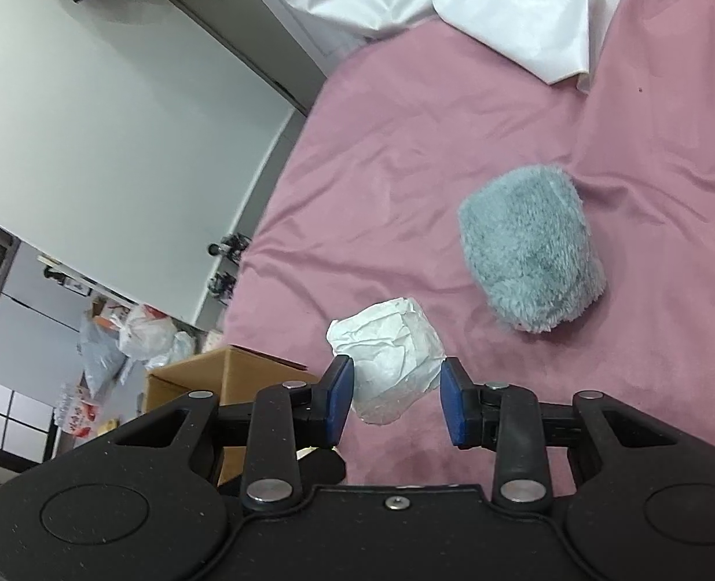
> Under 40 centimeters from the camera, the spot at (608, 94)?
yes
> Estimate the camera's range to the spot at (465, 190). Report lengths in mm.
Estimated at 316 millimeters.
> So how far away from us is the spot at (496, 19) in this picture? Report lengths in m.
Its depth is about 0.344 meters.
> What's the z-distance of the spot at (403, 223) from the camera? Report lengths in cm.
34.8 centimeters.
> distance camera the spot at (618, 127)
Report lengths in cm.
It's about 23.6 centimeters away.
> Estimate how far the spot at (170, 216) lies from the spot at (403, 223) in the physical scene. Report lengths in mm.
roughly 1180 millimeters
